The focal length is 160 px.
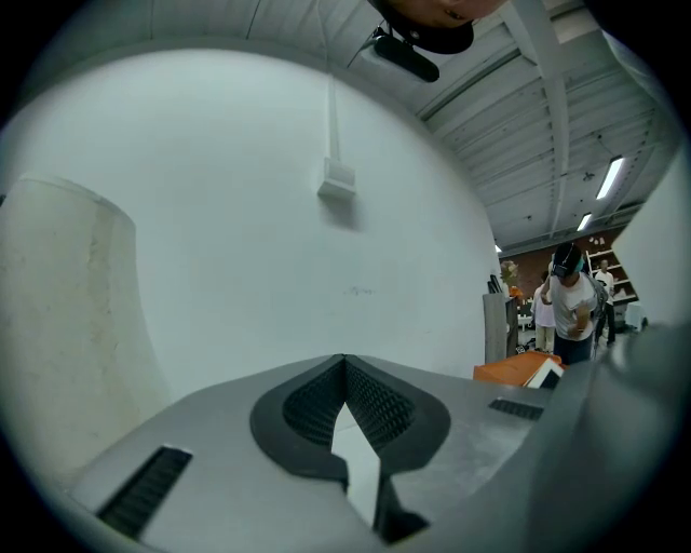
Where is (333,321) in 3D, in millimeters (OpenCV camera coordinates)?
(-23, 89, 318)

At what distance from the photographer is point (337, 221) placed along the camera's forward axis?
0.364 meters

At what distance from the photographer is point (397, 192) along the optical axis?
20.45 inches

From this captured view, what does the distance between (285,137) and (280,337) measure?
46.9 centimetres

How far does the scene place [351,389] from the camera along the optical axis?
9.6cm

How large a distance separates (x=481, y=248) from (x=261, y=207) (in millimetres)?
1379

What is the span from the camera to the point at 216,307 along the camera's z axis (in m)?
0.218

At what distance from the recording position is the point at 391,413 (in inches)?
2.49

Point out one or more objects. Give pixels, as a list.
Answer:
- orange box (520, 371)
- big white shade (65, 314)

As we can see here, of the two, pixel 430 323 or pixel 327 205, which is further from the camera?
pixel 430 323

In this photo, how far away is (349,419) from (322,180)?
52.7 centimetres

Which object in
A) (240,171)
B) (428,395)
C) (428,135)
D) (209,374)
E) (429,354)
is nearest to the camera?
(428,395)

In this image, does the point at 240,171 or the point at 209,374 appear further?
the point at 240,171

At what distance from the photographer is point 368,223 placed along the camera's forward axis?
41.4 centimetres

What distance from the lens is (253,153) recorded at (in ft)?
0.930

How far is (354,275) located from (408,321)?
0.213 meters

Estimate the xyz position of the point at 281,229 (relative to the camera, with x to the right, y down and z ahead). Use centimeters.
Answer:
(-12.1, -9.1, 29.5)

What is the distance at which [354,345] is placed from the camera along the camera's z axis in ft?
1.092
